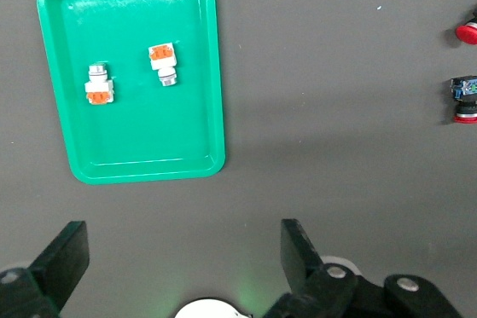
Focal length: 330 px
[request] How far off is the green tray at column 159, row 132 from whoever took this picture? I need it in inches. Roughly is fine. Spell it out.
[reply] Twenty-two inches.
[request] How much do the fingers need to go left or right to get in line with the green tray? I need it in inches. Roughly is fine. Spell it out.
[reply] Left by three inches.
